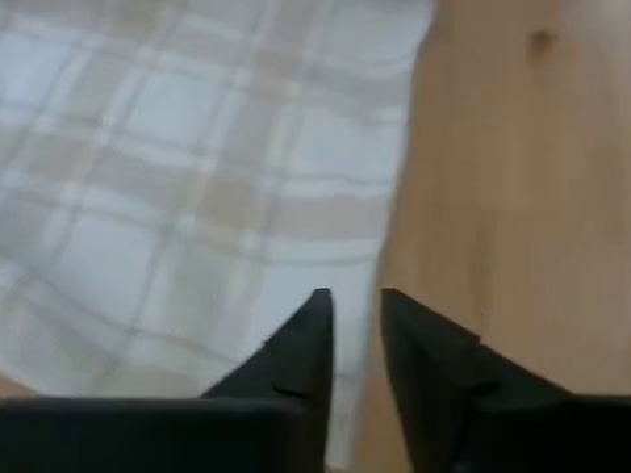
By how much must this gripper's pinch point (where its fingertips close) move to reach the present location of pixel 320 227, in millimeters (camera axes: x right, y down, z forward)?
(-9, -23, 60)

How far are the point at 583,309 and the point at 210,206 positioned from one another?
0.504 ft

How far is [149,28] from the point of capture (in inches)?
8.17

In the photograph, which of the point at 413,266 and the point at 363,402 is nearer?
the point at 363,402

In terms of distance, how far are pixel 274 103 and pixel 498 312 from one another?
13.1 centimetres

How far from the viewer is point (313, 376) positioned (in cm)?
6.4

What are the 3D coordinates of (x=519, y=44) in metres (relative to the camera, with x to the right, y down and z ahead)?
(0.113, -0.107, 0.235)

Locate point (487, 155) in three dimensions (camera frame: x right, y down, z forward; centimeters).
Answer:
(8.0, -3.7, 19.7)

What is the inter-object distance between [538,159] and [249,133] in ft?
0.443

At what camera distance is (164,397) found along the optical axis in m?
0.137

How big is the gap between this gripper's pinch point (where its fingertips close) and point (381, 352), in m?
0.051

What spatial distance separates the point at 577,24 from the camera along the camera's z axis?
0.248 m

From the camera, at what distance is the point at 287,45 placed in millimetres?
211

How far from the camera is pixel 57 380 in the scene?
0.447 ft

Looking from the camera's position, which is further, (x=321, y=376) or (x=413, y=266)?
(x=413, y=266)

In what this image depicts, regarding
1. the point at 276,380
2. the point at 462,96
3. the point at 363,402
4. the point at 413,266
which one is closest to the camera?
the point at 276,380

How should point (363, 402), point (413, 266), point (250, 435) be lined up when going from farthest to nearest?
point (413, 266) > point (363, 402) > point (250, 435)

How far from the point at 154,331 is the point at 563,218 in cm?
17.4

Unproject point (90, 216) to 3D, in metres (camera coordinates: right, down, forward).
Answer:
(-0.085, -0.008, 0.161)

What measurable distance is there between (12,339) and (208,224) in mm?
75

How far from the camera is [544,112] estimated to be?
0.214m

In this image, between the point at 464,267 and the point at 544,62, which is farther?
the point at 544,62

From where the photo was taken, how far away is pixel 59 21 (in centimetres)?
20.3

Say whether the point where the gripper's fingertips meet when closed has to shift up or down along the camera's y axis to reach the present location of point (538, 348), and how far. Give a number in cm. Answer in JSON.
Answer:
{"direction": "down", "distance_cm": 2.2}

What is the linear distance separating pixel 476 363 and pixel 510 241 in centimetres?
12.7

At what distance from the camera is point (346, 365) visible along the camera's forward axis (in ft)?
0.486

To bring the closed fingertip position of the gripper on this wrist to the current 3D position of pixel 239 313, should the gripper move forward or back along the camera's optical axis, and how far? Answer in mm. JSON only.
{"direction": "forward", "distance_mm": 42}
